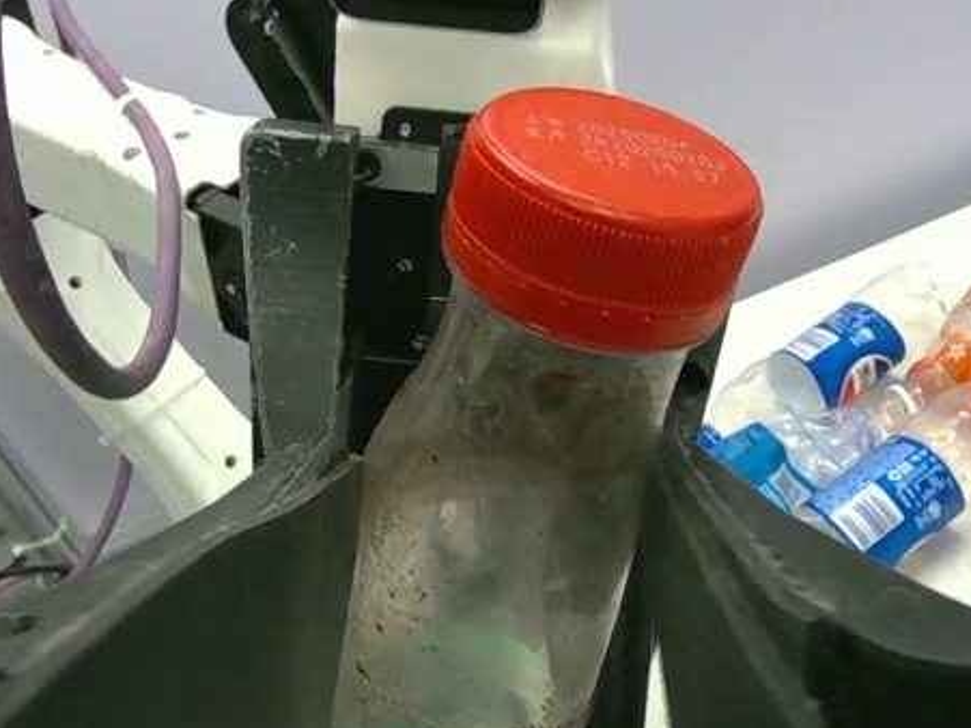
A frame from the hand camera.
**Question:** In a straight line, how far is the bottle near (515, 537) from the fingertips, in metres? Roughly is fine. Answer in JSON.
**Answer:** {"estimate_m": 0.02}

